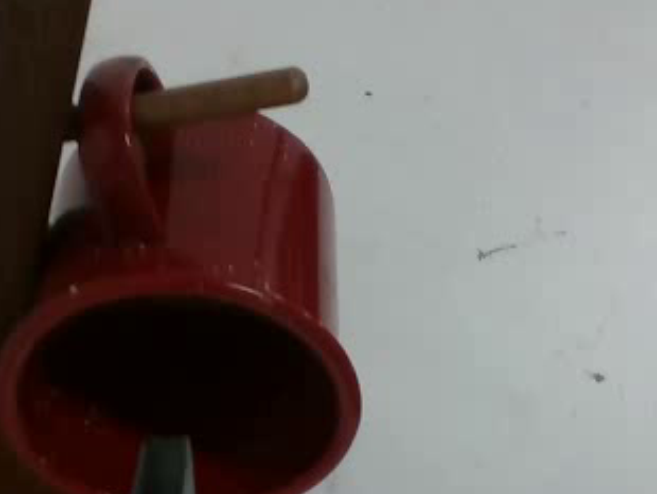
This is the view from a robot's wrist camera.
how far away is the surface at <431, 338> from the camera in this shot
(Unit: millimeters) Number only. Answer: 521
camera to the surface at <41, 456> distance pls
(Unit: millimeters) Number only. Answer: 356
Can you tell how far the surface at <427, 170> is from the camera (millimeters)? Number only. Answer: 588
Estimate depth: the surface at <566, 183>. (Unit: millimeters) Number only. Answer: 613
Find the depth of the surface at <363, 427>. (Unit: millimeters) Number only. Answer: 481
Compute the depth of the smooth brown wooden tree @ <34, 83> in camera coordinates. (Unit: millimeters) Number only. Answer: 305
